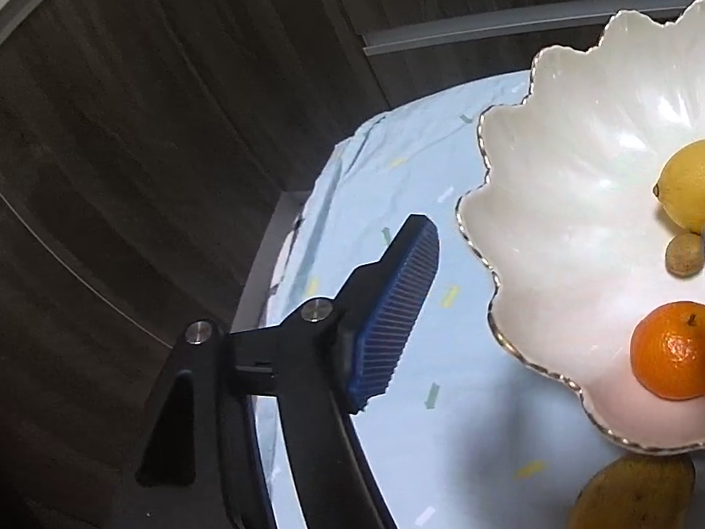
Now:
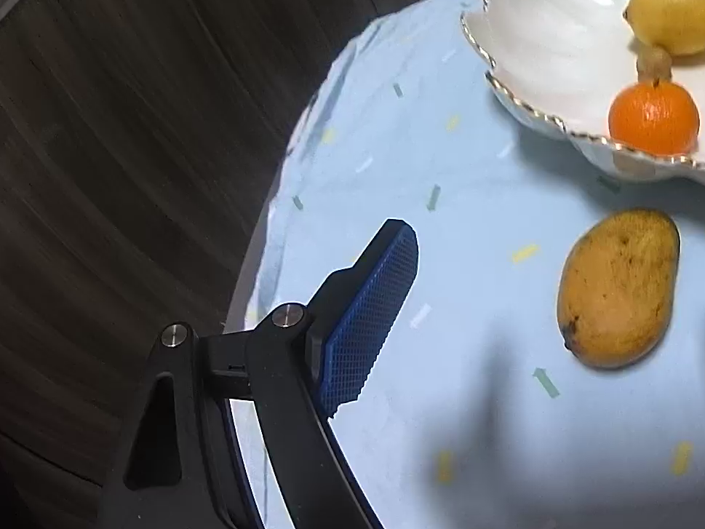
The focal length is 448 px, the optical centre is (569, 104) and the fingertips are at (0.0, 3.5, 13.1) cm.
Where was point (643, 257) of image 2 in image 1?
[657, 513]
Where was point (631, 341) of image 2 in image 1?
out of view
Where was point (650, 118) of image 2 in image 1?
[677, 359]
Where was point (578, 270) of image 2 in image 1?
[588, 526]
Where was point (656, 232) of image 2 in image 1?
[673, 481]
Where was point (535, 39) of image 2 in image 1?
[547, 206]
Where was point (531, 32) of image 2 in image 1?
[542, 196]
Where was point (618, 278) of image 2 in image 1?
out of view
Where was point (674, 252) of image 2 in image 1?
[689, 496]
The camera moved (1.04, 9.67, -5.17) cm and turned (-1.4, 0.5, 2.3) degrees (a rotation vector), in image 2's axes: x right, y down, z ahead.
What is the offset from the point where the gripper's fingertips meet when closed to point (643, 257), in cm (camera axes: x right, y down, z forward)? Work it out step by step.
Same point in image 1: (657, 513)
Lens distortion: too large to triangulate
Estimated depth ≈ 17.6 cm
Right of the camera ≈ 3.0 cm
Down from the camera ≈ 6.3 cm
From the fingertips = (right, down, depth) − fingertips = (3.0, 6.3, 17.6) − (0.0, 3.5, 13.1) = (3.0, 2.8, 4.5) cm
Would the fingertips close on that exact spot? no
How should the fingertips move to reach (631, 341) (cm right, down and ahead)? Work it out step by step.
Same point in image 1: out of view, so can't triangulate
Estimated depth ≈ 15.2 cm
Right of the camera ≈ 2.3 cm
Down from the camera ≈ 9.0 cm
From the fingertips = (right, down, depth) − fingertips = (2.3, 9.0, 15.2) − (0.0, 3.5, 13.1) = (2.3, 5.5, 2.1) cm
Would the fingertips close on that exact spot? no
